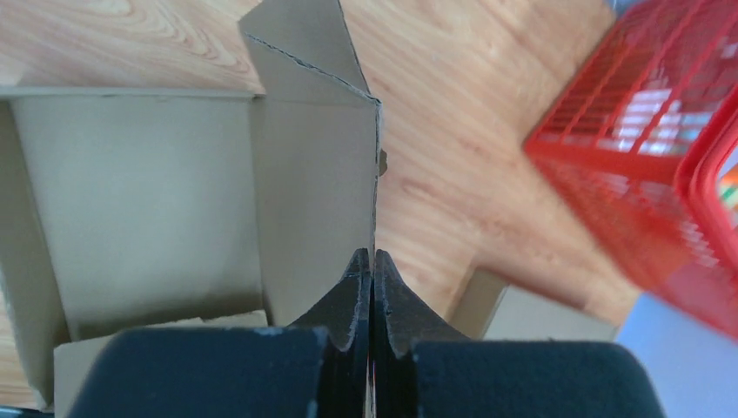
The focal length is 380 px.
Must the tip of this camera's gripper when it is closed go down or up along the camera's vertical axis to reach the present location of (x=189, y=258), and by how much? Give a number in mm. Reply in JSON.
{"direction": "down", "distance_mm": 28}

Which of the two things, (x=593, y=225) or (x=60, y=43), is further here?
(x=593, y=225)

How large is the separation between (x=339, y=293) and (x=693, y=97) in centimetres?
39.3

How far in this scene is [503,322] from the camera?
486 millimetres

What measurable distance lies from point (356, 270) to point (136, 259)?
1.049 ft

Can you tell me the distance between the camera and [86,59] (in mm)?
309

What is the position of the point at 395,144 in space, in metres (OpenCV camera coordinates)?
(0.023, -0.079, 0.433)

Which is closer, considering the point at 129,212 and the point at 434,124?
the point at 129,212

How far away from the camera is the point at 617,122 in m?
0.389

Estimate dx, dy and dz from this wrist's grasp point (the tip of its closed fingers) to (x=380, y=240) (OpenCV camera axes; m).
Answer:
(0.007, 0.017, 0.308)

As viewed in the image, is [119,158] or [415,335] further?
[119,158]

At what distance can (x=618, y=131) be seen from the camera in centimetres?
38.0

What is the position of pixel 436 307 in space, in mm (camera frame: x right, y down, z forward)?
(83, 131, 516)

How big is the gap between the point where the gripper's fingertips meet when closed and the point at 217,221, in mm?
272

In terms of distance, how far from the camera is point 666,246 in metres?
0.414

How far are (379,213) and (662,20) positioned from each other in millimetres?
397

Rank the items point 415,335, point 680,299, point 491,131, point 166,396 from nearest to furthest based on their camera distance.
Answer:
point 166,396, point 415,335, point 491,131, point 680,299

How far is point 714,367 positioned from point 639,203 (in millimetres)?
463

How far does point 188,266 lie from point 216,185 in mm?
86

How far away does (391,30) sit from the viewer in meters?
0.400

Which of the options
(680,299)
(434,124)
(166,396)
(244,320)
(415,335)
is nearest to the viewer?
(166,396)

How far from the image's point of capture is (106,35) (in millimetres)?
310

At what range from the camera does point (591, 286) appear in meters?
0.634

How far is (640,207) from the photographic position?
0.384m

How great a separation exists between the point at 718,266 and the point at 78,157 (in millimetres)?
594

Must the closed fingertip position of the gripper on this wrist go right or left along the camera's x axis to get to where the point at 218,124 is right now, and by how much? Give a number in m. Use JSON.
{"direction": "left", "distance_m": 0.147}

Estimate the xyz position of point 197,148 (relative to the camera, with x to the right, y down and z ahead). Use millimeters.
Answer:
(-167, -60, 350)
